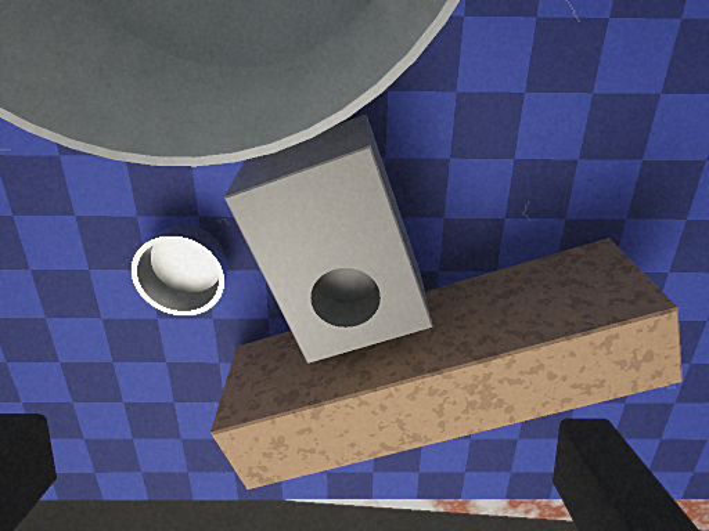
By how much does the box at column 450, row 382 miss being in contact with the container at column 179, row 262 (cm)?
2.6 cm.
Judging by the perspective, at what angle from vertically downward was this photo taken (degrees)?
28 degrees.
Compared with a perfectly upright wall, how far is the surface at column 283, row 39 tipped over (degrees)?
90 degrees.
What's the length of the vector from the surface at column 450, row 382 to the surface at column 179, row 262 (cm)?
10.3 cm.
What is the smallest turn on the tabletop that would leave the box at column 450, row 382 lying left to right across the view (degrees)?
19 degrees.
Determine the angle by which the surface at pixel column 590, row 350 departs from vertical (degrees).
90 degrees.
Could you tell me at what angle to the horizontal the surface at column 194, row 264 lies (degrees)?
0 degrees.
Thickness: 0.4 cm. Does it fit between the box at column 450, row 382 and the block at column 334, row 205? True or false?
True.
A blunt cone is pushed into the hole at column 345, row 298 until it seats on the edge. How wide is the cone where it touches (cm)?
2.1 cm.
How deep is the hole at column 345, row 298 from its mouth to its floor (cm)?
1.4 cm.
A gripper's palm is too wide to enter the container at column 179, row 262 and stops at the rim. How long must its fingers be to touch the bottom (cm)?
1.1 cm.
